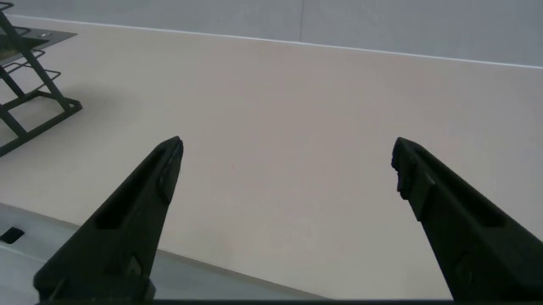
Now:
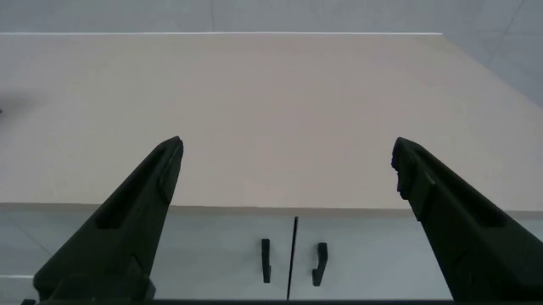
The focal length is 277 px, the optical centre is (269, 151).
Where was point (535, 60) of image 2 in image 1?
out of view
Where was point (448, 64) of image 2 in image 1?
out of view
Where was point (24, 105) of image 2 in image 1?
[99, 105]
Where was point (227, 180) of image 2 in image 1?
[300, 252]
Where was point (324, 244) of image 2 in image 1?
out of view
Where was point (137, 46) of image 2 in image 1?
[213, 54]
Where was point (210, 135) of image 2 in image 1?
[283, 181]
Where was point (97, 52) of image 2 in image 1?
[175, 56]
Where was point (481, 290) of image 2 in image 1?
on the gripper
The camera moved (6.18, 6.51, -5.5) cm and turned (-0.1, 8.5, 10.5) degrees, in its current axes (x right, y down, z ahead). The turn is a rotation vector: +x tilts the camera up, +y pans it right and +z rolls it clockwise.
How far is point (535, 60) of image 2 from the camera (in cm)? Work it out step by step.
Same point in image 1: out of view, so can't triangulate
Estimated depth ≈ 85.2 cm
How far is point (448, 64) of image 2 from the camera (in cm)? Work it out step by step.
Same point in image 1: out of view, so can't triangulate
Estimated depth ≈ 59.6 cm
